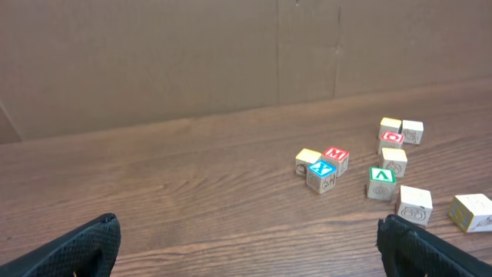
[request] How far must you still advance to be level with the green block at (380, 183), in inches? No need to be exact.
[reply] 7 inches forward.
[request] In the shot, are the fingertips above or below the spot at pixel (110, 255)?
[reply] Above.
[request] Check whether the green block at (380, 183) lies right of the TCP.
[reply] Yep
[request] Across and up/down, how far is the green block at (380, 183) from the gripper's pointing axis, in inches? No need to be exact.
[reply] 7 inches right; 5 inches down.
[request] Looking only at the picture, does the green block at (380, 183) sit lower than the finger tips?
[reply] Nope.
